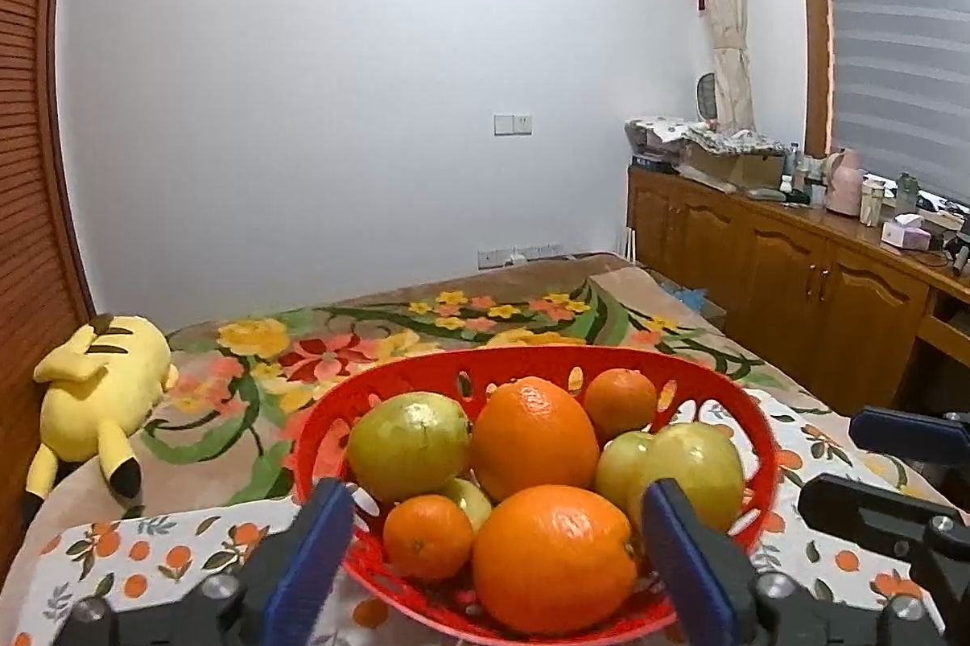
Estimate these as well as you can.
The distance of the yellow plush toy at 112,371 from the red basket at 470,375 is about 78.6 cm.
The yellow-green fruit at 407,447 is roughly 6.7 cm across.
